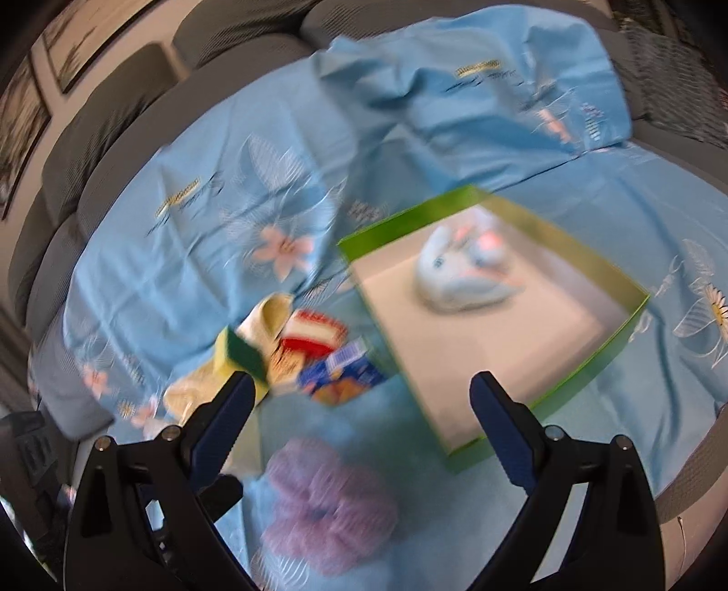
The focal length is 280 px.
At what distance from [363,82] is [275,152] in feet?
0.609

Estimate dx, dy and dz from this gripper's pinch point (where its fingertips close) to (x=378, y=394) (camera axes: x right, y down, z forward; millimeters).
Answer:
(12, 58, 130)

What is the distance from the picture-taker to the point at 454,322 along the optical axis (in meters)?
0.278

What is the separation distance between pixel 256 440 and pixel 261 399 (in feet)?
0.162

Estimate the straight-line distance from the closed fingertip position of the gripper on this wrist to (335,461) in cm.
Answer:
11.5

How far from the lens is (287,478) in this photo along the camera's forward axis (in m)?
0.189

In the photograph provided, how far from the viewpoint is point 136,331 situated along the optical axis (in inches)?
16.39

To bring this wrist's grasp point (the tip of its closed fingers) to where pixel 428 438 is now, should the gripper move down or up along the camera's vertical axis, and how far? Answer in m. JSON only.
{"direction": "down", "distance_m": 0.081}

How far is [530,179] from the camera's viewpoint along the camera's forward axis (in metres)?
0.395

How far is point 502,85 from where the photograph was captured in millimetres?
313

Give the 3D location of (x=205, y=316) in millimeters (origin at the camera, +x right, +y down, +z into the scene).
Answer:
(-272, 32, 422)

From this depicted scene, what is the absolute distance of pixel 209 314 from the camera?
0.421 m

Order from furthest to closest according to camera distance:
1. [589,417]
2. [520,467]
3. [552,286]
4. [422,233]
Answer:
[422,233] > [552,286] > [589,417] > [520,467]

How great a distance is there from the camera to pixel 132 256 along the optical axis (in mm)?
360

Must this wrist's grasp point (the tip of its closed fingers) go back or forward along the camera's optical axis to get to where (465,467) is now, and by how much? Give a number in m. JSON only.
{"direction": "forward", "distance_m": 0.039}

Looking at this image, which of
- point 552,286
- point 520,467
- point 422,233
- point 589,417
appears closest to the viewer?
point 520,467

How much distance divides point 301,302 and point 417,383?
24.3 cm

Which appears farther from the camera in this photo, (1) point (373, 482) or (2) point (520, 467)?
(1) point (373, 482)

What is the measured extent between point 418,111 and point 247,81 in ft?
1.084

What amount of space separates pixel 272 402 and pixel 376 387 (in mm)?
136

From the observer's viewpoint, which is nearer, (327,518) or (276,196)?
(327,518)

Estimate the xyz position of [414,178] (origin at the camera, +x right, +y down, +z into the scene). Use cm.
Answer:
(7.9, -19.1, 41.8)

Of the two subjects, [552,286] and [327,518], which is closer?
[327,518]

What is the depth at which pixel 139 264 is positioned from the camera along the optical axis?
0.366m

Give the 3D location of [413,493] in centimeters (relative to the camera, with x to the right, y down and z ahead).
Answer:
(3.8, 15.6, 18.0)

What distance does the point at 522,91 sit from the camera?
32.7 centimetres

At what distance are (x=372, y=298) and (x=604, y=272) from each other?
267 mm
